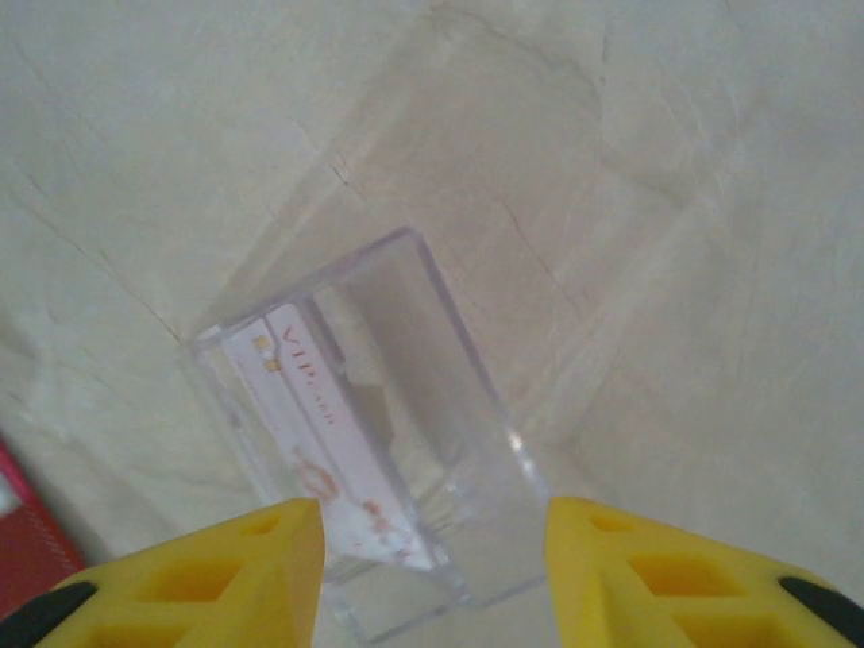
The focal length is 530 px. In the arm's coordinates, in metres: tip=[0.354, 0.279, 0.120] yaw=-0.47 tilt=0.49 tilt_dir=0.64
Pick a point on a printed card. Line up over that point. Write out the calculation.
Printed card: at (338, 446)
Going straight down, the gripper lands at: (367, 416)
Gap right in the picture ≈ -0.010 m
Gap up in the picture ≈ -0.011 m
Picture right, in the arm's axes = (cos(yaw), sin(yaw)) = (cos(-0.47), sin(-0.47)) = (0.892, -0.453)
Picture up, in the arm's axes = (-sin(yaw), cos(yaw)) = (0.453, 0.892)
Move = gap right × picture right + gap up × picture up = -0.010 × (0.892, -0.453) + (-0.011) × (0.453, 0.892) = (-0.014, -0.005) m
Target = tip + move = (0.354, 0.279) + (-0.014, -0.005) = (0.340, 0.274) m
Length of the move = √((-0.014)² + (-0.005)²) = 0.015 m
Lined up already (within 0.02 m)? 0.015 < 0.02, so yes
